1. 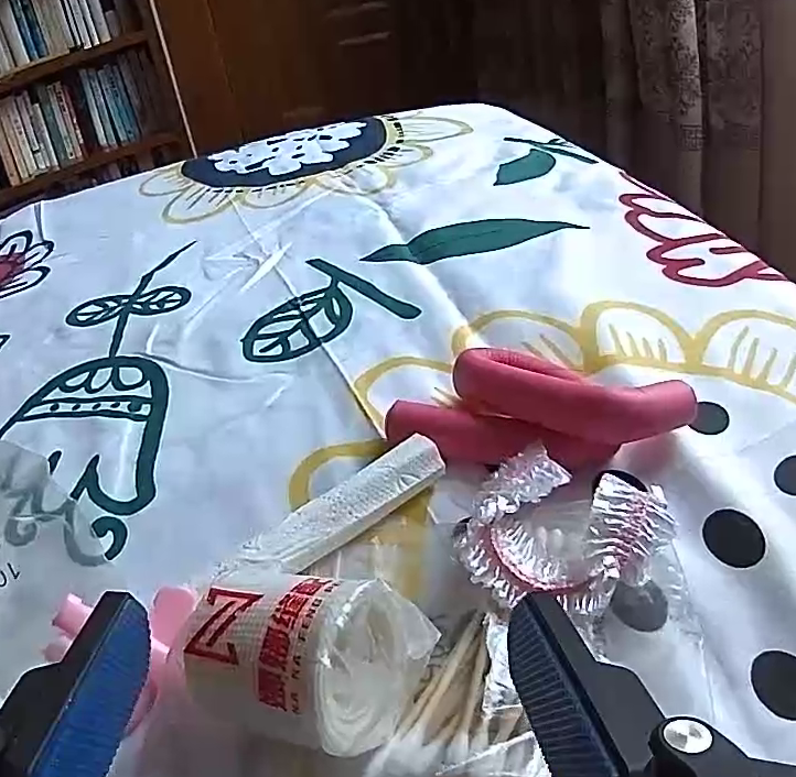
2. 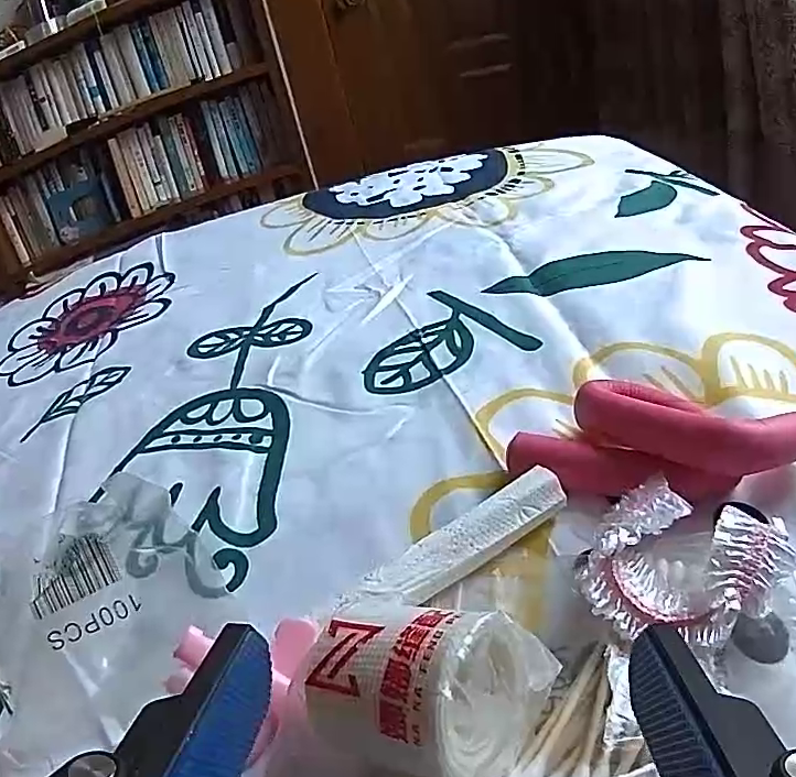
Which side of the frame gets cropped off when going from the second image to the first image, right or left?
Left

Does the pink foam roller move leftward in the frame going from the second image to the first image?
Yes

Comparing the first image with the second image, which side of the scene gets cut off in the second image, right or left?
Right

